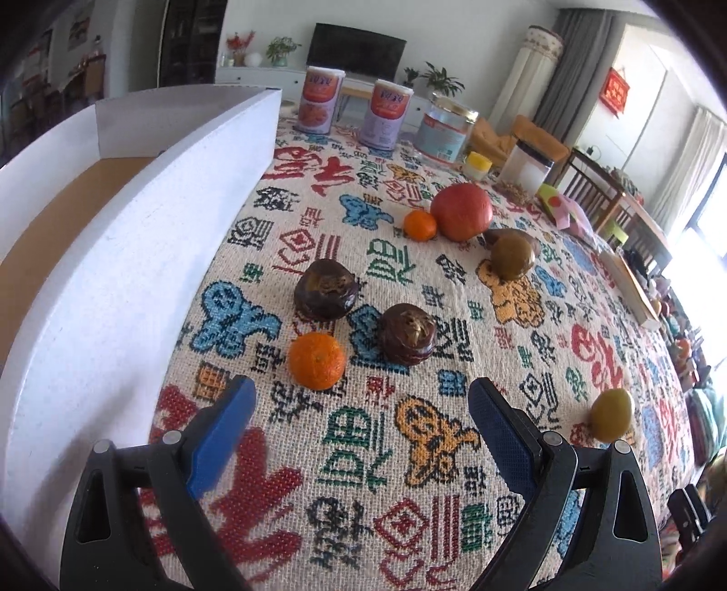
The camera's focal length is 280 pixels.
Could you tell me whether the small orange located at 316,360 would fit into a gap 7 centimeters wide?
Yep
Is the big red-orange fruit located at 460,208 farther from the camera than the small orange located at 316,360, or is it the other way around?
The big red-orange fruit
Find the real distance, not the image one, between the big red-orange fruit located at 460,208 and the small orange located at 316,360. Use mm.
Around 208 millimeters
